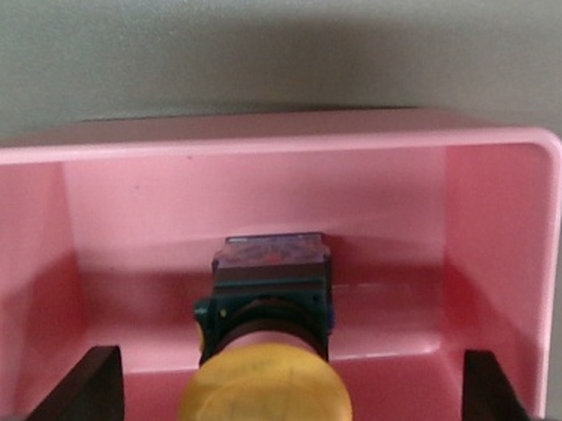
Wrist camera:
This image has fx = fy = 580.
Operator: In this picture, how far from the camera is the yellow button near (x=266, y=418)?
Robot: Maybe 12.5 centimetres.
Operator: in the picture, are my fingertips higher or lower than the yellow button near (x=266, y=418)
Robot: The fingertips are higher in the picture.
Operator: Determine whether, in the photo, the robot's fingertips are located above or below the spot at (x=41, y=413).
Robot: In the photo, the robot's fingertips are above the spot at (x=41, y=413).
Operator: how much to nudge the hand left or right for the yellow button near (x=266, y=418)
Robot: Best guess: 0.5 centimetres to the left.
